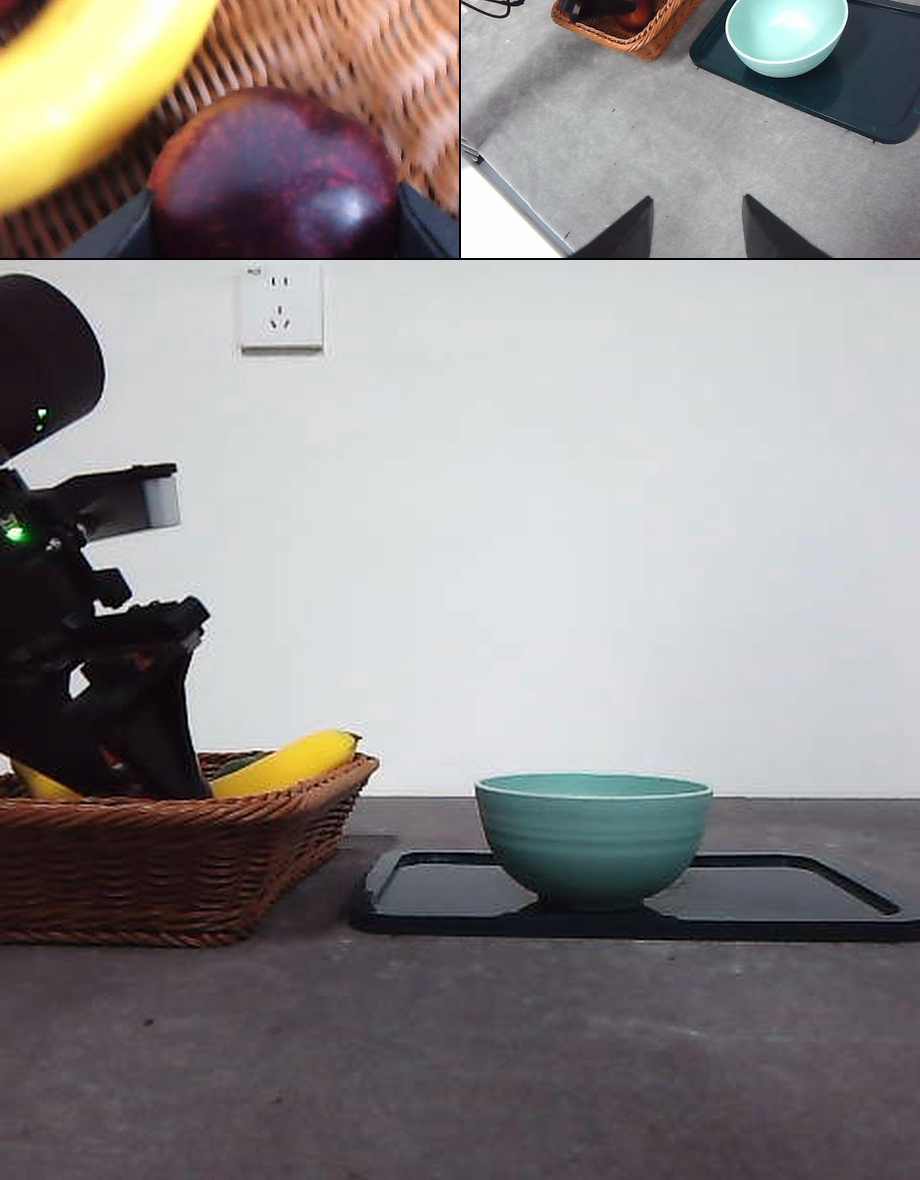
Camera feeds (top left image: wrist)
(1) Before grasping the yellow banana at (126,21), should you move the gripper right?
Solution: No
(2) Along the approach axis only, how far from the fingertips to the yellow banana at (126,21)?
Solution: 3.2 cm ahead.
